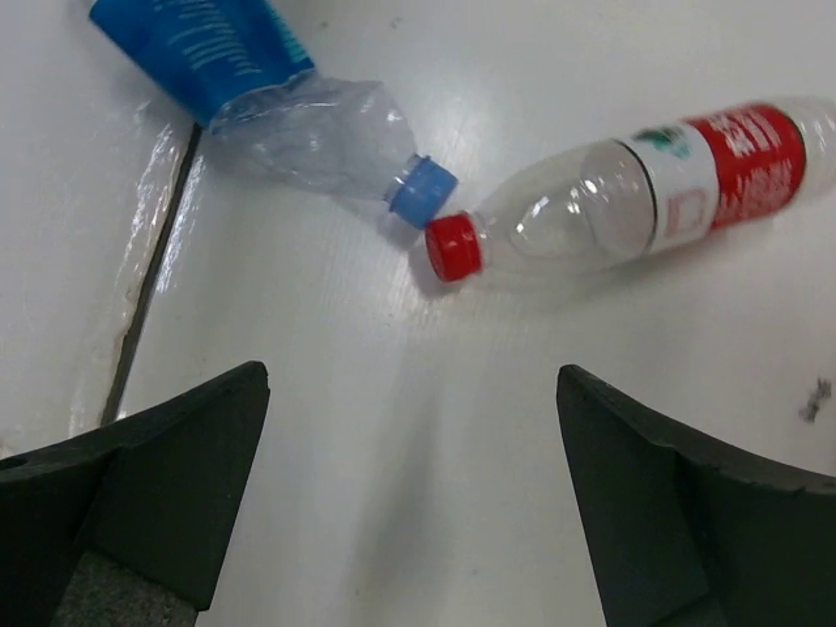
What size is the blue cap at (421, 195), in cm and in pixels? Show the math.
True size ≈ 3.0 cm
Opposite edges: (405, 219), (441, 168)
Apparent size = sqrt((441 - 405)^2 + (219 - 168)^2) = 62 px
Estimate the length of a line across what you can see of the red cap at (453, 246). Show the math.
True size ≈ 2.9 cm
Opposite edges: (446, 218), (461, 278)
Apparent size = sqrt((461 - 446)^2 + (278 - 218)^2) = 62 px
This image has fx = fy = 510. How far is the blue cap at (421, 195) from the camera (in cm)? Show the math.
Distance from the camera = focal length * true size / apparent size = 510 * 3.0 / 62 = 24.7 cm
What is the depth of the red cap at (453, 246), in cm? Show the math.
Distance from the camera = focal length * true size / apparent size = 510 * 2.9 / 62 = 23.9 cm
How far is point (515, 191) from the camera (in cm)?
26.1
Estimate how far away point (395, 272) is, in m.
0.276
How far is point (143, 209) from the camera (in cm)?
25.5
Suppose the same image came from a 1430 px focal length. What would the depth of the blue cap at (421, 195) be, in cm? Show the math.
Distance from the camera = focal length * true size / apparent size = 1430 * 3.0 / 62 = 69.2 cm
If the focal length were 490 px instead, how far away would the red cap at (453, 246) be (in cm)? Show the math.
Distance from the camera = focal length * true size / apparent size = 490 * 2.9 / 62 = 22.9 cm
